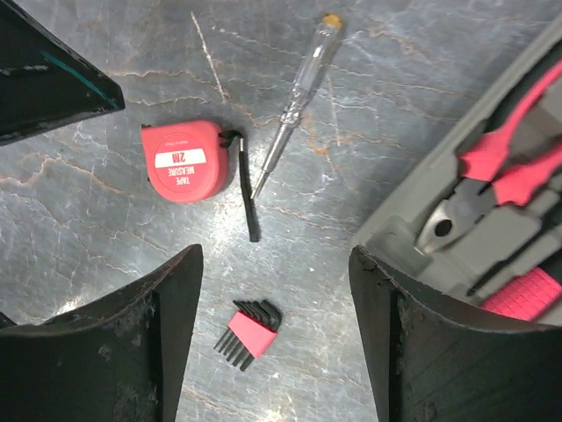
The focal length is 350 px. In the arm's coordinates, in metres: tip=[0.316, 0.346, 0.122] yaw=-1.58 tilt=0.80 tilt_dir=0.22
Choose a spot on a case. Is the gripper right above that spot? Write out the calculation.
Case: at (394, 223)
Spot straight below the gripper: (309, 219)
Error right in the image ≈ 0.058 m
Error up in the image ≈ 0.002 m
Image right, in the arm's axes = (cos(yaw), sin(yaw)) = (cos(-1.58), sin(-1.58)) = (-0.009, -1.000)
Image up, in the arm's axes = (-sin(yaw), cos(yaw)) = (1.000, -0.009)
Move = error right · image right + error up · image up = 0.058 · (-0.009, -1.000) + 0.002 · (1.000, -0.009) = (0.001, -0.058) m
Target = tip + move = (0.316, 0.346) + (0.001, -0.058) = (0.317, 0.288) m
Length of the move = √(0.001² + (-0.058)²) = 0.058 m
Lined up (within 0.02 m)? 0.058 ≥ 0.02, so no
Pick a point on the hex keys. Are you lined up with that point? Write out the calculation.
Hex keys: at (249, 330)
Spot straight below the gripper: (309, 219)
Error right in the image ≈ -0.046 m
Error up in the image ≈ -0.088 m
Image right, in the arm's axes = (cos(yaw), sin(yaw)) = (cos(-1.58), sin(-1.58)) = (-0.009, -1.000)
Image up, in the arm's axes = (-sin(yaw), cos(yaw)) = (1.000, -0.009)
Move = error right · image right + error up · image up = -0.046 · (-0.009, -1.000) + (-0.088) · (1.000, -0.009) = (-0.088, 0.047) m
Target = tip + move = (0.316, 0.346) + (-0.088, 0.047) = (0.228, 0.393) m
Length of the move = √((-0.088)² + 0.047²) = 0.100 m
Lined up (within 0.02 m)? 0.100 ≥ 0.02, so no
